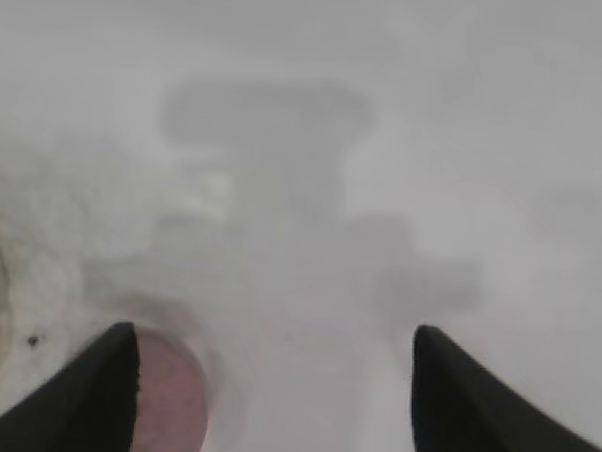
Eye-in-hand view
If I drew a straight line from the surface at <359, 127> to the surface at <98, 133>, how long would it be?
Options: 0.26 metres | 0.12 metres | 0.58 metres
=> 0.12 metres
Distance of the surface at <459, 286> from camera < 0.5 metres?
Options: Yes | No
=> Yes
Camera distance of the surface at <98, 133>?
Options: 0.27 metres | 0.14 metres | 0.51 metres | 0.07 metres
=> 0.27 metres
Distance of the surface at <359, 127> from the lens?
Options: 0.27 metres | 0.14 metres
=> 0.27 metres
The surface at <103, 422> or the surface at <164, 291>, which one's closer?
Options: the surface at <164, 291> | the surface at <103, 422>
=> the surface at <103, 422>
